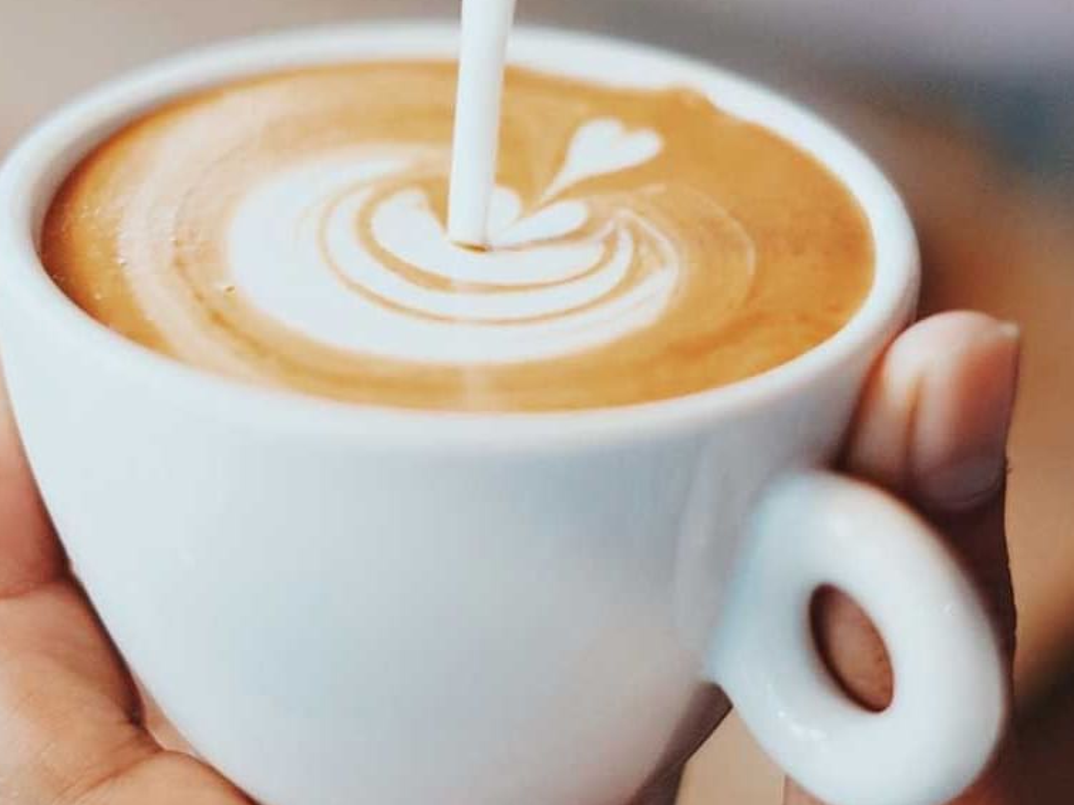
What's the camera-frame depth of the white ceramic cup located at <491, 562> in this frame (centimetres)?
28.9cm
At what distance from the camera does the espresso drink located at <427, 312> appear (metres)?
0.319m
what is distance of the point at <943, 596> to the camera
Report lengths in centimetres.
28.2cm
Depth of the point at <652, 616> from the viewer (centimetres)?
29.9cm
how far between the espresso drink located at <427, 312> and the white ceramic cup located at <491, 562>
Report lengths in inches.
1.5in
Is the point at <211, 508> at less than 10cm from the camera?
nope
